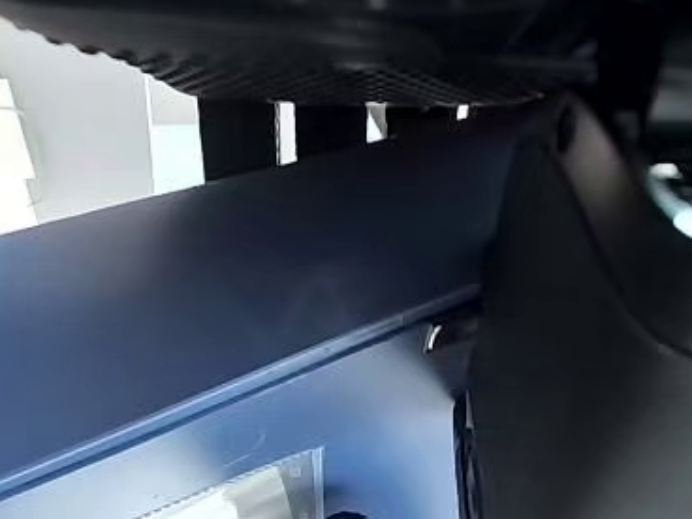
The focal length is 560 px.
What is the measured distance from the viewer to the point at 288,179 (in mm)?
91

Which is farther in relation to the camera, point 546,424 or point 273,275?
point 273,275

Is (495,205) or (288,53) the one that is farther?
(495,205)

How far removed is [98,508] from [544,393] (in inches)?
2.55

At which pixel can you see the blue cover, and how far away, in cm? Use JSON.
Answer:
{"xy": [132, 343], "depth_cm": 8.1}

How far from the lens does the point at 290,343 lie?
3.10 inches

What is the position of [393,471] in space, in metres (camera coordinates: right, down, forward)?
(0.009, 0.039, 0.106)

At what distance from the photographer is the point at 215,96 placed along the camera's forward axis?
0.255 feet

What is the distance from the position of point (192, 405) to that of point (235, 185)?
0.114ft

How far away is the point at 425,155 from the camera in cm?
8.9

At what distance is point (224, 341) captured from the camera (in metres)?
0.080

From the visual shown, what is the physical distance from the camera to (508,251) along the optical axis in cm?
6.7

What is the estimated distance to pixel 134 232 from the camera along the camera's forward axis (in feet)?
0.294

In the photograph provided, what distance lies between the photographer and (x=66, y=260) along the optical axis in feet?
0.289

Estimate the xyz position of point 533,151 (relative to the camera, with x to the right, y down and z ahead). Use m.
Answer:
(0.021, -0.012, 0.061)

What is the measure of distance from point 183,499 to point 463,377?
47 millimetres

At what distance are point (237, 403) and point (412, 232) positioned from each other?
3.4 cm

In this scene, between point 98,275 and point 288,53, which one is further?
point 98,275
